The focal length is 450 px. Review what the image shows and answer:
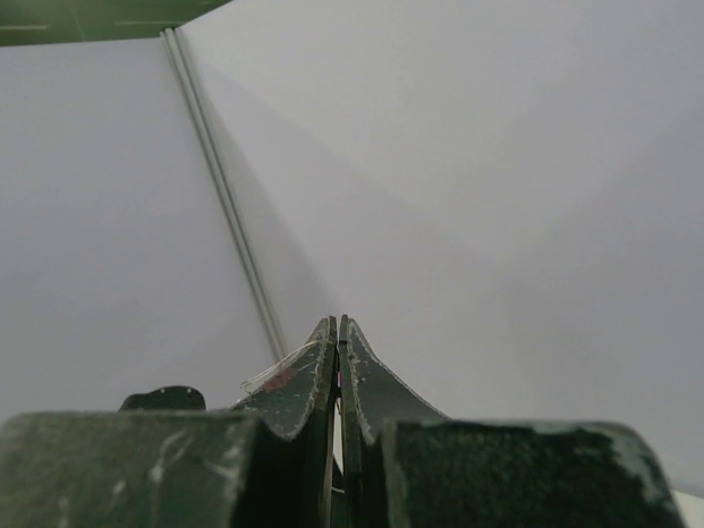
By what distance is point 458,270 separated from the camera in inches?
31.93

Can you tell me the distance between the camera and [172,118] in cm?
96.2

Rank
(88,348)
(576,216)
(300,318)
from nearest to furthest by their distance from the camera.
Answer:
(576,216)
(88,348)
(300,318)

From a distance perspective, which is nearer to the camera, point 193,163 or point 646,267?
point 646,267

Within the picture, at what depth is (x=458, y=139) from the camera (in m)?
0.712

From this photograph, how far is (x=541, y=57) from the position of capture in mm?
602

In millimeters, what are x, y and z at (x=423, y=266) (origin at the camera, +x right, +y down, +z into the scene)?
(137, 6, 853)

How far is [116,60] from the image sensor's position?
2.836 feet

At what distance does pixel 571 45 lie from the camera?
0.577 m

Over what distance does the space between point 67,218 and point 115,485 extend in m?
0.934

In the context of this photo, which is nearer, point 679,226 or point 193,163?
point 679,226

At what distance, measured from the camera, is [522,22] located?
23.56 inches

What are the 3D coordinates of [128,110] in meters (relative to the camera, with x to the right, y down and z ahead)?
(-0.450, -0.310, 0.888)

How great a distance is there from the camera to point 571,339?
74.1cm

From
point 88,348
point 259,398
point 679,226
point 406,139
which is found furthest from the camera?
point 88,348

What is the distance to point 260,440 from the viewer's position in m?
0.033

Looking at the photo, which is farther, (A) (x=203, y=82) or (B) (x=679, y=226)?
(A) (x=203, y=82)

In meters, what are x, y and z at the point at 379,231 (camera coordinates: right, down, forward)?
(0.054, -0.063, 0.876)

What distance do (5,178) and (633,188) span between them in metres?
0.973

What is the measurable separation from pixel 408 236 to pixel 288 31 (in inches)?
17.07

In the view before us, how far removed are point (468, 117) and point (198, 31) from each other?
0.608 metres

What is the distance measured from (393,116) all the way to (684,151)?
1.364 feet

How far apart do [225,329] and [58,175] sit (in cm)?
49.0
